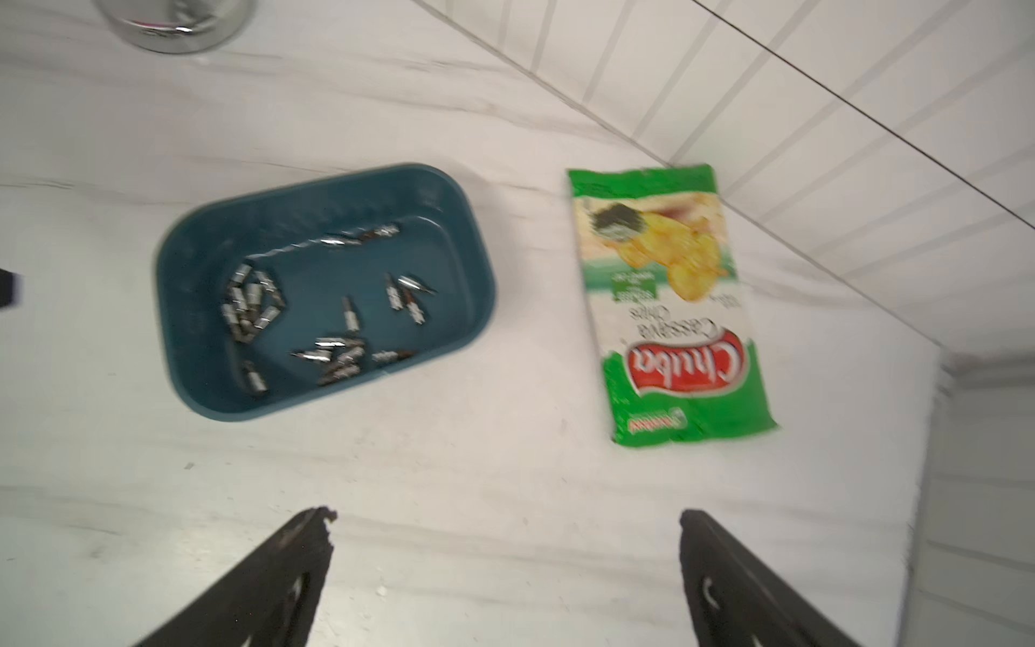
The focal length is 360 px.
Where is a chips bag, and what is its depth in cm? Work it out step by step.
Location: (663, 286)
Edges: (645, 169), (696, 440)
Apparent size = √((696 - 645)² + (440 - 169)²) = 276 px
Physical size ≈ 28.6 cm
Depth = focal length · physical size / apparent size = 360 · 28.6 / 276 = 37.3 cm
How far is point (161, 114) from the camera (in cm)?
36.7
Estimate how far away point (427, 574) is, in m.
0.303
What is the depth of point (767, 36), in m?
0.324
